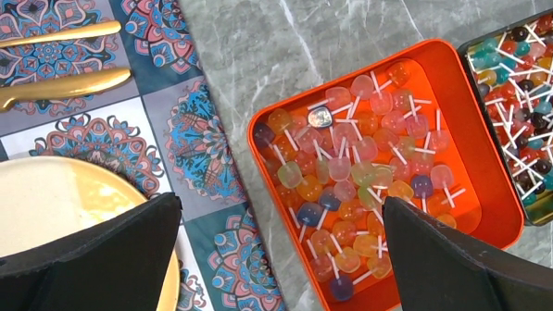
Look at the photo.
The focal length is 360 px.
> Distance of the orange tray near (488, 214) from the lens?
[A] 618 millimetres
[B] 1120 millimetres
[C] 341 millimetres
[D] 2029 millimetres
C
> fingertips—the round cream-gold plate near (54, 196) distance?
[A] 518 millimetres
[B] 108 millimetres
[C] 236 millimetres
C
> Does the orange tray lie left or right of the jaws?
[A] left
[B] right
B
